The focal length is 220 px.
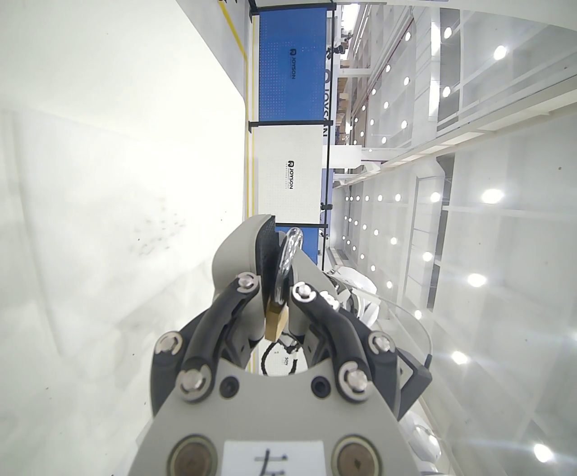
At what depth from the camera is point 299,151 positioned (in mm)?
2934

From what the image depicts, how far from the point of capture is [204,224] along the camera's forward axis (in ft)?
1.421

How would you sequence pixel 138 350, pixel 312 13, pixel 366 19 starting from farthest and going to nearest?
pixel 366 19, pixel 312 13, pixel 138 350

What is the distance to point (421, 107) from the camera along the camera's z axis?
576.6cm

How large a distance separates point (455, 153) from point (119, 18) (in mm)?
7432

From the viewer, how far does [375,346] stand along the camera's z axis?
72mm

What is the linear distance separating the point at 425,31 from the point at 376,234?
19.826 ft

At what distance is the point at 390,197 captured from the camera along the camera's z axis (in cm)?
706.8

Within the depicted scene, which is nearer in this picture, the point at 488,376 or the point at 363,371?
the point at 363,371

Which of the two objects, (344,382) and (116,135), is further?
(116,135)

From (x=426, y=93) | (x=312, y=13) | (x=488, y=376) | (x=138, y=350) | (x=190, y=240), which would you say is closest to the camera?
(x=138, y=350)

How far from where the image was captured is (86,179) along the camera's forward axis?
0.184 m

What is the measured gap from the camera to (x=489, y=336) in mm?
4349

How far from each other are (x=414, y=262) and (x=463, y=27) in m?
6.065

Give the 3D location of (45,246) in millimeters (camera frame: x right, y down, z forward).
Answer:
(-182, 7, 155)

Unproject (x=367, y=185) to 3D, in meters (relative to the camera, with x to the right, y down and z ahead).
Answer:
(3.299, -1.974, 8.125)

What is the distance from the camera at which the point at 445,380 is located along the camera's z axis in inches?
204.68

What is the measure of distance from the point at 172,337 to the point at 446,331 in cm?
720.0

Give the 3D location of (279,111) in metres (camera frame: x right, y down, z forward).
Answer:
(-0.019, -1.695, 2.854)

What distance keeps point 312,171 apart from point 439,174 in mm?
4685

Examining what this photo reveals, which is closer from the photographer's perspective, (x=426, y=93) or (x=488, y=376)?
(x=488, y=376)

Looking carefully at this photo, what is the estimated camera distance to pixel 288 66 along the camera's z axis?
2.713 meters

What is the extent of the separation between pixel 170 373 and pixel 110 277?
21.3 centimetres
